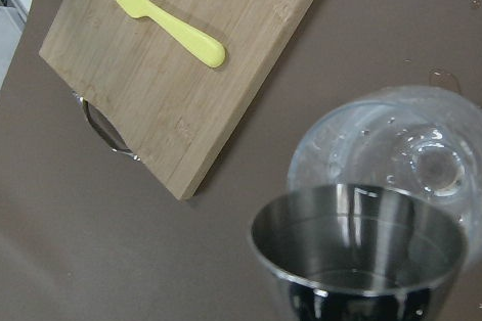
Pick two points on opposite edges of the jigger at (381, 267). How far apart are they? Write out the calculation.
True size ~ 5.9 cm
Edge pixels: (264, 267), (461, 267)
Size in the image = 461 - 264 = 197 px
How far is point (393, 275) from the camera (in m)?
0.174
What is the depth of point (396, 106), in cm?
15.9
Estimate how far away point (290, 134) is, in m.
0.385
